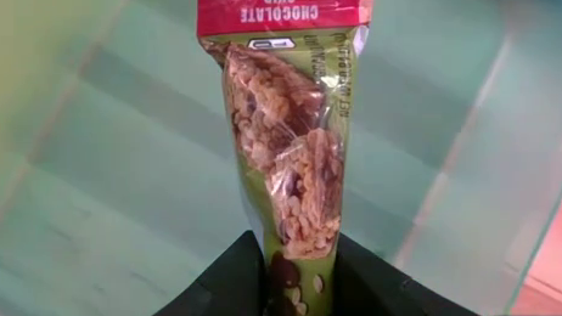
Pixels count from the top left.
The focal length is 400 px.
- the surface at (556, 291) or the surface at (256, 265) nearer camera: The surface at (256, 265)
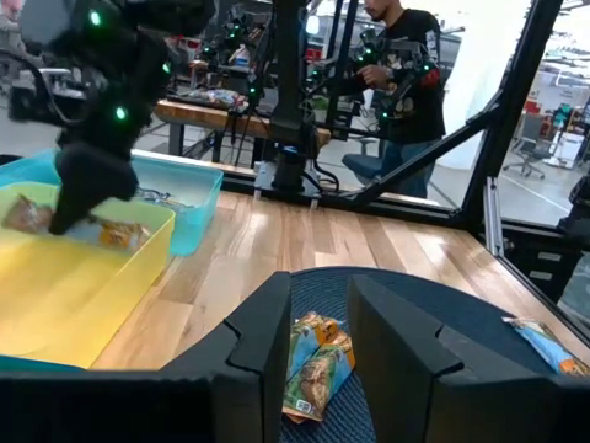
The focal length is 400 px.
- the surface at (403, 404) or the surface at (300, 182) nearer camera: The surface at (403, 404)
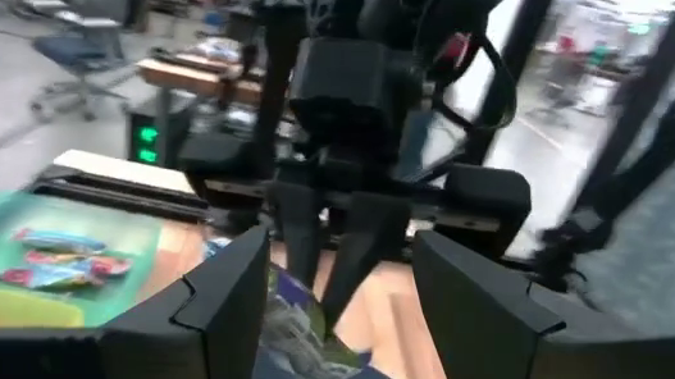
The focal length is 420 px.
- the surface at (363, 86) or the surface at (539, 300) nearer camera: The surface at (539, 300)
